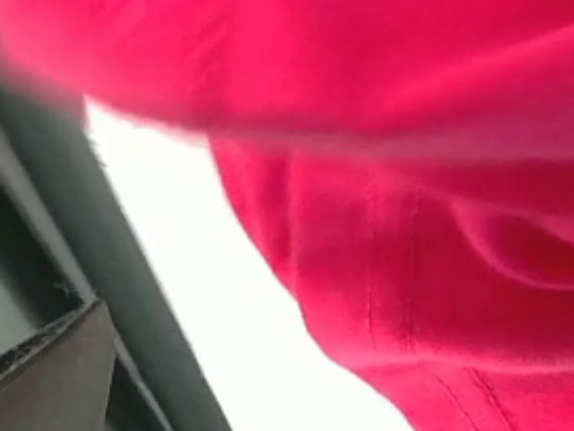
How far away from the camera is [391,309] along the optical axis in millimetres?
129

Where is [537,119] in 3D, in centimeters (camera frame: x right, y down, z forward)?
(3.1, -1.2, 10.0)

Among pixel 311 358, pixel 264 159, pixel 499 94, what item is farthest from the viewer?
pixel 311 358

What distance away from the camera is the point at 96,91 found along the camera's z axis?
0.120 metres

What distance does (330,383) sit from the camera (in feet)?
0.612

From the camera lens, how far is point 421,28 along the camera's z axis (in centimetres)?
10.0

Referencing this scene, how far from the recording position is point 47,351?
0.410 feet

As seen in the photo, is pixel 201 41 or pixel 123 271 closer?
pixel 201 41

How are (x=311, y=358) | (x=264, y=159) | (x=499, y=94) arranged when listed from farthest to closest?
1. (x=311, y=358)
2. (x=264, y=159)
3. (x=499, y=94)

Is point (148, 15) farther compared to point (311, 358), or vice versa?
point (311, 358)

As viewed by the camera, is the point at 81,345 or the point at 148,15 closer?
the point at 148,15

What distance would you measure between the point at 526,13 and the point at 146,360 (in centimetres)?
15.4

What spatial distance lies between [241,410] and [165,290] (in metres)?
0.047

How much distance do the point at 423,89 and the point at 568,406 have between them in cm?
7.9

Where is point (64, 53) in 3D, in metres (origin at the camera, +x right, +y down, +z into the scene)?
(-0.031, -0.022, 0.117)

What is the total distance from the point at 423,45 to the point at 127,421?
16.7cm

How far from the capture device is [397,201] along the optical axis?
12.1cm

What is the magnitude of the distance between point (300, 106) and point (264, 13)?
0.042 feet

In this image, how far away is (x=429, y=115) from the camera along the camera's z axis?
0.342 feet

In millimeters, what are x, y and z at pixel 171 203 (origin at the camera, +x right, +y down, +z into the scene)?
(-21, -2, 155)

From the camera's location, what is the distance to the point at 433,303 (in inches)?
5.02

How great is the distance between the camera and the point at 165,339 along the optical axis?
21.0 centimetres
